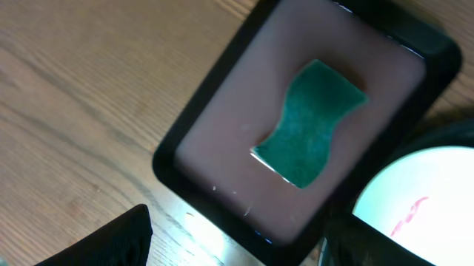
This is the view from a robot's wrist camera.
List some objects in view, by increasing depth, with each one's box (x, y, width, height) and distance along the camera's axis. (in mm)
1. black tray: [153, 0, 308, 265], 224 mm
2. green sponge: [252, 60, 115, 128], 237 mm
3. white plate: [353, 146, 121, 119], 249 mm

